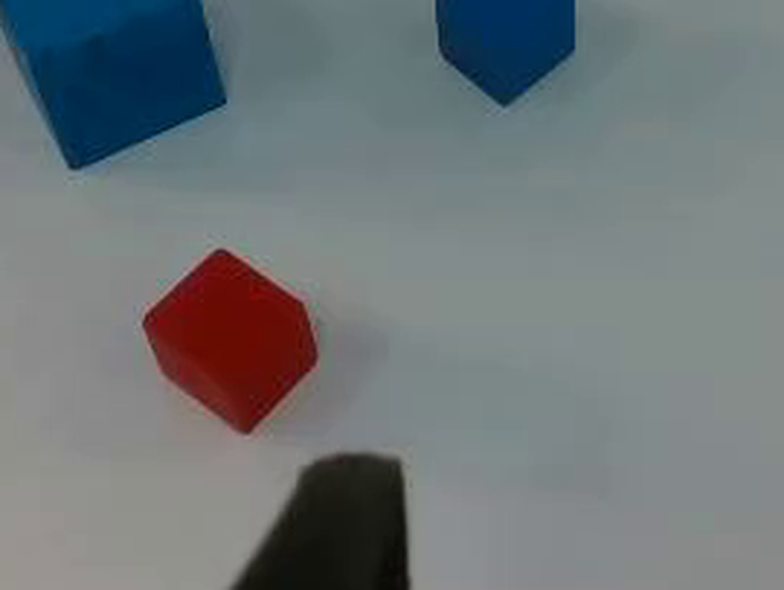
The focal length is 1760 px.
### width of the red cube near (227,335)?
38 millimeters

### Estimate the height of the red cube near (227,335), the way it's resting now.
27 millimeters

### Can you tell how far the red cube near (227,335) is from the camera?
432 millimeters

